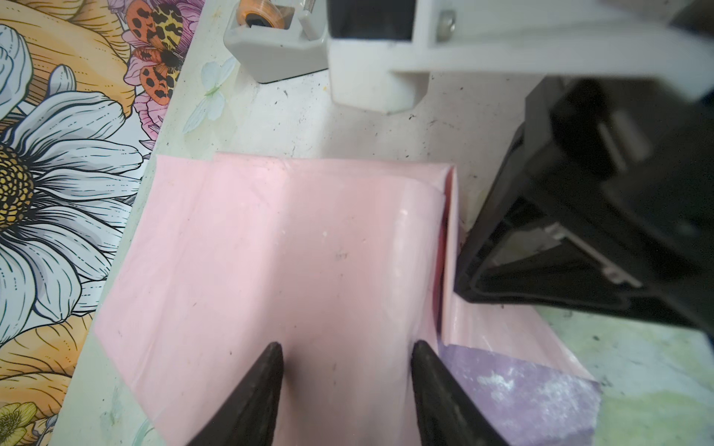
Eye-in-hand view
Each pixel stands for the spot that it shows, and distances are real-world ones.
Please compute the straight-line distance between the spot at pixel <455, 334> and the spot at pixel <165, 383>.
=> They're about 14.9 cm apart.
Please compute the straight-line distance between the spot at pixel <623, 394> and the spot at pixel <585, 207>.
=> They're about 9.7 cm apart.
Please compute the straight-line distance between the spot at pixel <547, 190> and the spot at pixel <204, 52>.
=> They're about 46.4 cm apart.
